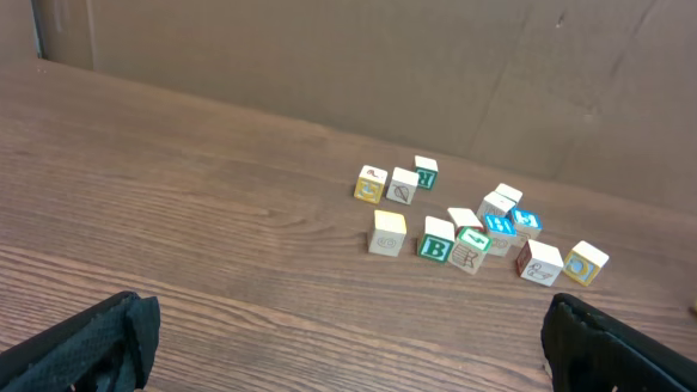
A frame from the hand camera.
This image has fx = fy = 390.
Would the white cube at <538, 262> have to move leftward in the picture to reach its centre?
yes
If a robot asked for the leftmost of the yellow cube at <373, 177> and the white cube at <538, 262> picked the yellow cube at <373, 177>, did it make a mistake?
no
